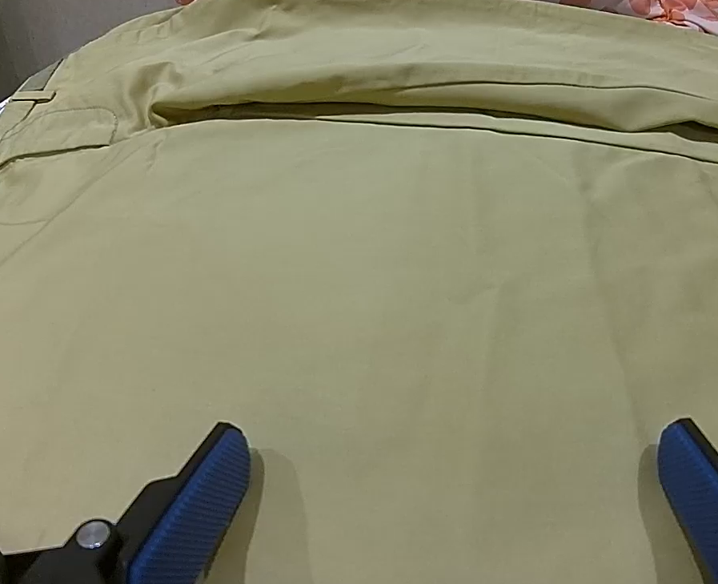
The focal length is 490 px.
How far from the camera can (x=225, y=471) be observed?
10.0 cm

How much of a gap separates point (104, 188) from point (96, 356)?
0.362 ft

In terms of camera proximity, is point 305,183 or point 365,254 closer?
point 365,254

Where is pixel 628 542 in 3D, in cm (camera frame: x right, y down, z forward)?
(5.6, 5.5, 8.5)

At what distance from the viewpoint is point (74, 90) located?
0.316 metres

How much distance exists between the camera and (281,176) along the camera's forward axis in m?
0.201

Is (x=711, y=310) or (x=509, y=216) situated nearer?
(x=711, y=310)

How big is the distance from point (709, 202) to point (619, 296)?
0.074 metres

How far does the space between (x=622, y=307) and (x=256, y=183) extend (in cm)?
14.7

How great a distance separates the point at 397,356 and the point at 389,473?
3.4cm

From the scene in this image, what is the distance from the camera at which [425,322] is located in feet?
0.450

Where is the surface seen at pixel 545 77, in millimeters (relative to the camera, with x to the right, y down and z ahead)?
(88, -107, 213)

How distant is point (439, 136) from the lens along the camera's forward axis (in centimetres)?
20.9

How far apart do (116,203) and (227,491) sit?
0.159 metres

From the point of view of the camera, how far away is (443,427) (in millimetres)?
114

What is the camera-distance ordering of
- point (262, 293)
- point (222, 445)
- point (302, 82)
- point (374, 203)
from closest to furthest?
point (222, 445)
point (262, 293)
point (374, 203)
point (302, 82)

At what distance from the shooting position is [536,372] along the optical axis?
0.394ft

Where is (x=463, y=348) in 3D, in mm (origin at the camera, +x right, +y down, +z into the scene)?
(28, 15, 129)

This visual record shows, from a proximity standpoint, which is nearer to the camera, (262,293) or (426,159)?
(262,293)

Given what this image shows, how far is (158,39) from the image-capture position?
37.4 cm

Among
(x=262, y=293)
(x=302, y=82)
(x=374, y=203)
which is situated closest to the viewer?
(x=262, y=293)

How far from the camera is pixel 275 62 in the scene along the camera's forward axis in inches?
10.24
